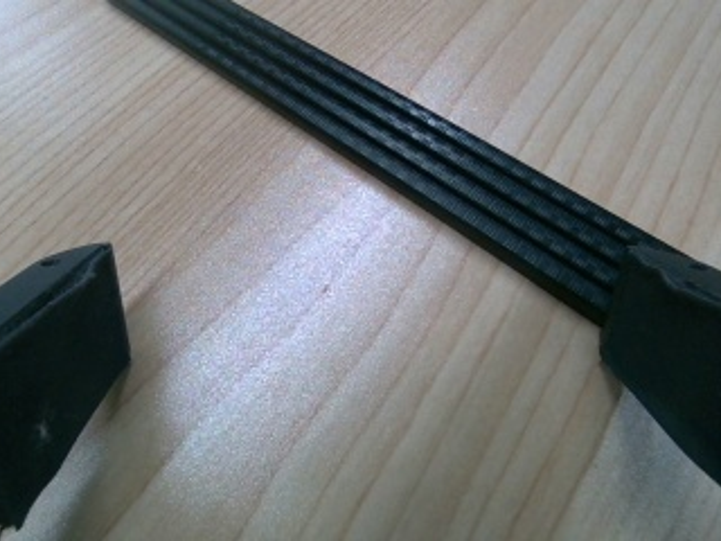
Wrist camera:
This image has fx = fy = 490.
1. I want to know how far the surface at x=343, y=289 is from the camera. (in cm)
9.9 centimetres
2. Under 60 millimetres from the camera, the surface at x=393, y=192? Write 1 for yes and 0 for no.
0
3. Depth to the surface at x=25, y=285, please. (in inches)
2.4 inches
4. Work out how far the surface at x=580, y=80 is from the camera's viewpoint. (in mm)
126 millimetres
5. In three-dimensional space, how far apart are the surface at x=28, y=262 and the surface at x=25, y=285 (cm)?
4.1 centimetres
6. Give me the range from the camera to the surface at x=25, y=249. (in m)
0.096 metres
